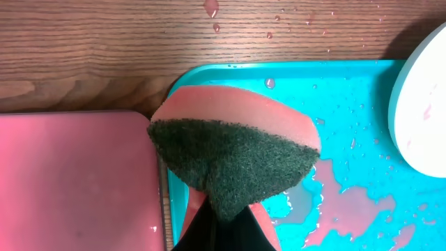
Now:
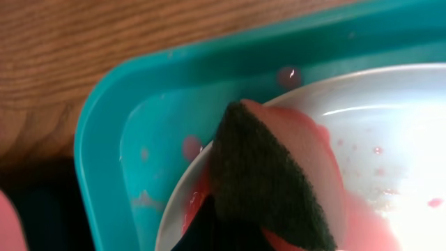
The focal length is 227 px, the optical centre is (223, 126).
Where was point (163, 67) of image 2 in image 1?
[221, 70]
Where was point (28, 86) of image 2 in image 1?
[116, 62]
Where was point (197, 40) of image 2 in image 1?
[232, 58]
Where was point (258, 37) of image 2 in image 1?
[265, 66]
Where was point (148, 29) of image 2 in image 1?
[207, 47]
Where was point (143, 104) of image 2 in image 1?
[200, 85]
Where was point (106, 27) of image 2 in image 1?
[182, 40]
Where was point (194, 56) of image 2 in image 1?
[238, 68]
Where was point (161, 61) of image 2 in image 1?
[222, 67]
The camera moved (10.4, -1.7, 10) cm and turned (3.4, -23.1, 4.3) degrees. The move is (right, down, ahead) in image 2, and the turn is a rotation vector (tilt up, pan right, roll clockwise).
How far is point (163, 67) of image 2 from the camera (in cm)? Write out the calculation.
Same point in image 1: (221, 70)
Lens distortion: small
With the camera's turn undone = (221, 70) rotated by (-3.4, 23.1, -4.3) degrees = (313, 77)
Parallax in x = 313 - 163 = 150 px
Pixels from centre = 313 - 223 = 90 px
Depth = (focal length · move right - pixels from centre · move ahead) / parallax = (227 · 10.4 - 90 · 10) / 150 = (2360.8 - 900) / 150 = 1460.8 / 150 = 9.7 cm
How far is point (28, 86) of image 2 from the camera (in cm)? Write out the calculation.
Same point in image 1: (116, 62)
Lens distortion: small
With the camera's turn undone = (116, 62) rotated by (-3.4, 23.1, -4.3) degrees = (212, 86)
Parallax in x = 212 - 28 = 184 px
Pixels from centre = 212 - 223 = -11 px
Depth = (focal length · move right - pixels from centre · move ahead) / parallax = (227 · 10.4 - (-11) · 10) / 184 = (2360.8 - (-110)) / 184 = 2470.8 / 184 = 13.4 cm
